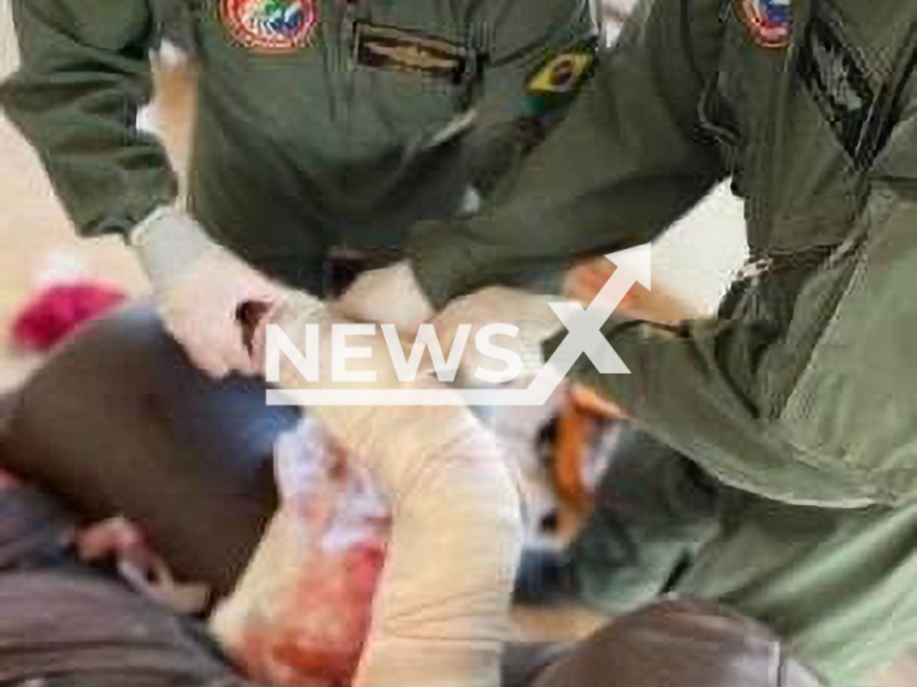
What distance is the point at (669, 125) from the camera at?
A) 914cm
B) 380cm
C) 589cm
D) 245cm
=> D
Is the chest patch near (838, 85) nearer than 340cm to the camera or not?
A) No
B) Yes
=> B
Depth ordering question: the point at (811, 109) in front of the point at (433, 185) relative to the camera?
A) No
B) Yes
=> B
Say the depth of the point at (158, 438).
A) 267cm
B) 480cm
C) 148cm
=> A
